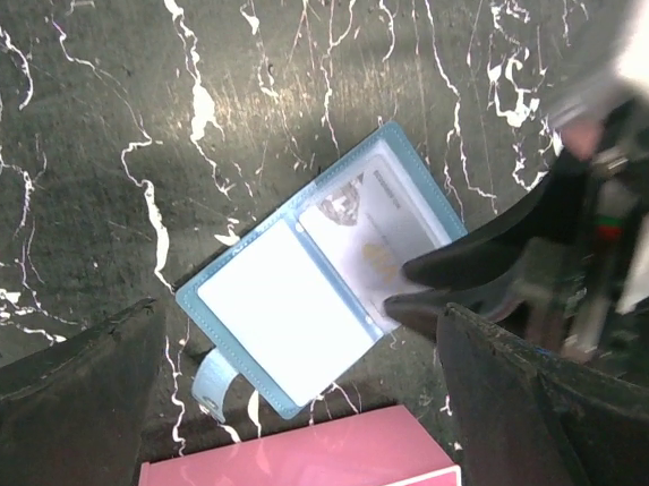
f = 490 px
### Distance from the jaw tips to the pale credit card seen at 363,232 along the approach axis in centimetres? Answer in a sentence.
It's 11.2 centimeters.

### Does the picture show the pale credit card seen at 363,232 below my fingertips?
No.

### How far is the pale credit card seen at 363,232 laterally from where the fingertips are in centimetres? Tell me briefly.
Close to 3.5 centimeters right.

